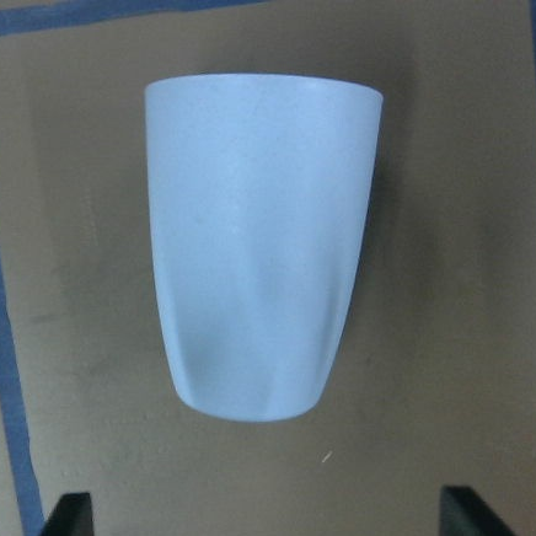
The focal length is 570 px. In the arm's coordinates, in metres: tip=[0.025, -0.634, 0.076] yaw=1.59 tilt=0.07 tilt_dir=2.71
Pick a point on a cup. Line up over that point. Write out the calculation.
Cup: pixel (260, 159)
Spot straight below the gripper: (243, 424)
Offset right in the picture ≈ 0.001 m
Offset up in the picture ≈ 0.096 m
Picture right, in the arm's axes = (cos(yaw), sin(yaw)) = (cos(1.59), sin(1.59)) = (-0.019, 1.000)
Picture up, in the arm's axes = (-sin(yaw), cos(yaw)) = (-1.000, -0.019)
Move = offset right × picture right + offset up × picture up = 0.001 × (-0.019, 1.000) + 0.096 × (-1.000, -0.019) = (-0.096, -0.001) m
New position = tip + move = (0.025, -0.634) + (-0.096, -0.001) = (-0.071, -0.635) m
Distance to move = √((-0.096)² + (-0.001)²) = 0.096 m
Lined up to begin with (within 0.02 m)? 0.096 ≥ 0.02, so no
